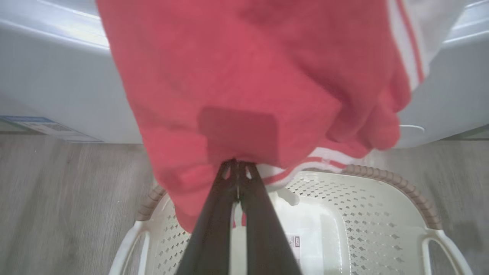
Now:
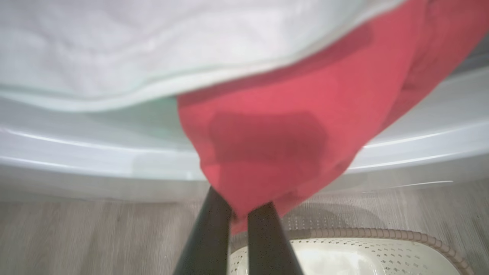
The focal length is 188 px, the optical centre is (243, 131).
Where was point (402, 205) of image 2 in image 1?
[369, 164]
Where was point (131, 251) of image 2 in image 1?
[80, 194]
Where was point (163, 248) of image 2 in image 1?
[117, 193]
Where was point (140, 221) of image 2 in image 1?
[93, 164]
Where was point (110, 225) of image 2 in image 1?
[59, 168]
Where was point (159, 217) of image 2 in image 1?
[115, 161]
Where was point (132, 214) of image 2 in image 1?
[85, 157]
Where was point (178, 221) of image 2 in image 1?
[136, 166]
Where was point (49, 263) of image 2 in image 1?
out of view
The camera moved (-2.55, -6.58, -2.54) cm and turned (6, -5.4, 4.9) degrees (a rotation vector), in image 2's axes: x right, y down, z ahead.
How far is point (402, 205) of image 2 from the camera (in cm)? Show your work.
Match in image 1: (369, 164)
Lens distortion: too large to triangulate
Depth ≈ 34.8 cm
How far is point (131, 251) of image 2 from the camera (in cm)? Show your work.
Match in image 1: (80, 194)
Lens distortion: too large to triangulate
Depth ≈ 36.1 cm
